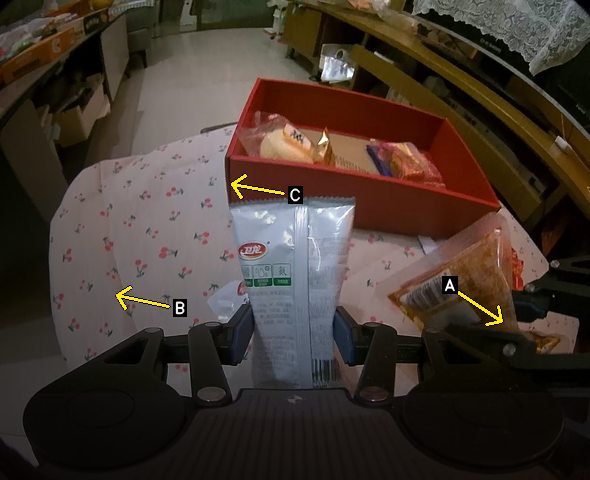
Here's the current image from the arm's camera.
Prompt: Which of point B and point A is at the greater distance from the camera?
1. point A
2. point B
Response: 2

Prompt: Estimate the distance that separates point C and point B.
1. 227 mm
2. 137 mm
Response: 2

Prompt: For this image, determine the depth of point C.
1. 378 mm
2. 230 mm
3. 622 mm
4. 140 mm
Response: 2

